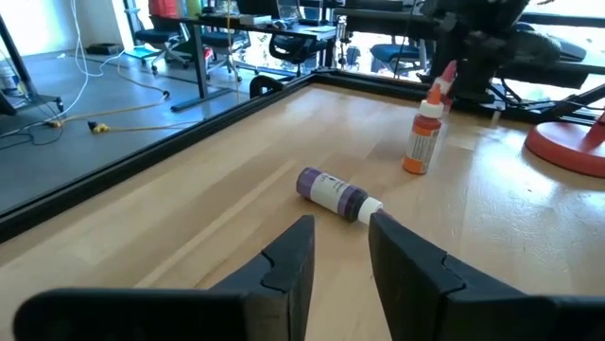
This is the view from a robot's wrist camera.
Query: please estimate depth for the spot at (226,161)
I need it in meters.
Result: about 0.430 m
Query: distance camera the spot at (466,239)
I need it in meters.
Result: about 0.316 m
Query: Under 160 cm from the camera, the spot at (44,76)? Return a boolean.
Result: false
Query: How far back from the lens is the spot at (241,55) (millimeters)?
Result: about 3644 mm
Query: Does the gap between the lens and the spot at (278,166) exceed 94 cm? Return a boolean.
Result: false
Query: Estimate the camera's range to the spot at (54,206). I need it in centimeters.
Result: about 31.8 cm
